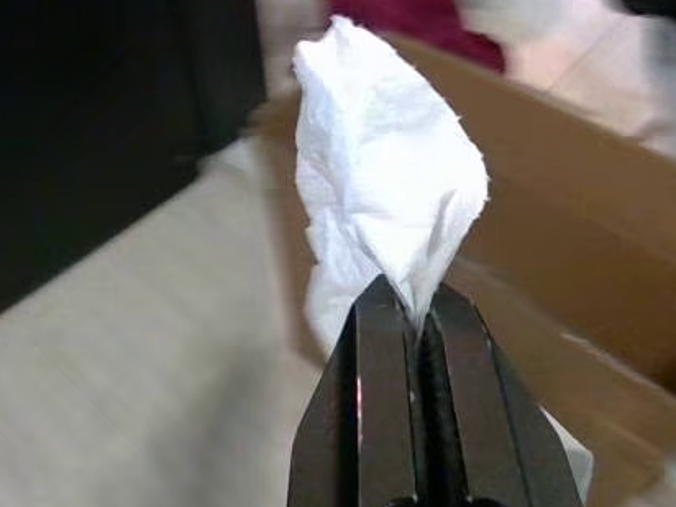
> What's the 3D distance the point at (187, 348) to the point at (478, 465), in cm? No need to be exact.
86 centimetres
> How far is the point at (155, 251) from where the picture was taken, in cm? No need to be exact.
Close to 99 centimetres.
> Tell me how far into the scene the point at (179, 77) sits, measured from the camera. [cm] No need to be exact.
The depth is 94 centimetres.
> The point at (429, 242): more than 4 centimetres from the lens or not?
yes
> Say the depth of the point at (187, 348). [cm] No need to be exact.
The depth is 89 centimetres.
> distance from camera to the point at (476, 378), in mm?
I'd say 78 millimetres.
